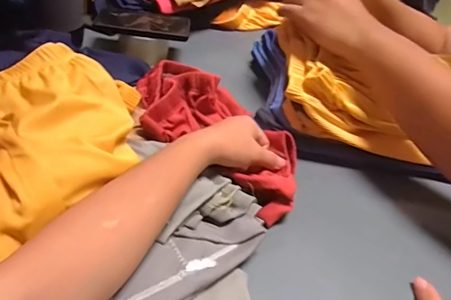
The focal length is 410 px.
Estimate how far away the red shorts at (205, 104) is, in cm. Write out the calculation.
Opposite edges: (136, 85), (294, 201)
Actual span ≈ 22.7 cm
Apparent span = √((294 - 136)² + (201 - 85)²) = 196 px
Depth = focal length · actual span / apparent span = 410 · 22.7 / 196 = 47.5 cm
